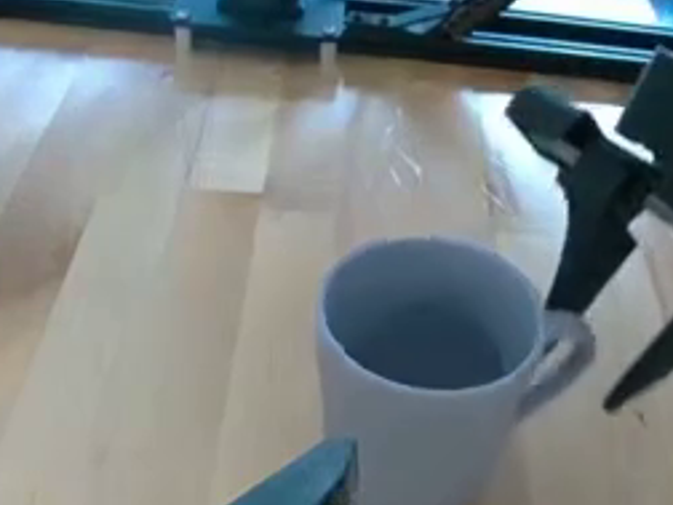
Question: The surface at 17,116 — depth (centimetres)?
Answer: I'd say 58.4 cm.

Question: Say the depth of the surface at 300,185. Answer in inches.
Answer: Close to 21.6 in.

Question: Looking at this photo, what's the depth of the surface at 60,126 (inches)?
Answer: I'd estimate 22.8 in.

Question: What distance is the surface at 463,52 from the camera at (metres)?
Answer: It's roughly 0.681 m from the lens.

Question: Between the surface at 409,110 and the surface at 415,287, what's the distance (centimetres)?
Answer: Estimated: 29.9 cm.

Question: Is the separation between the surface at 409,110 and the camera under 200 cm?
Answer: Yes.

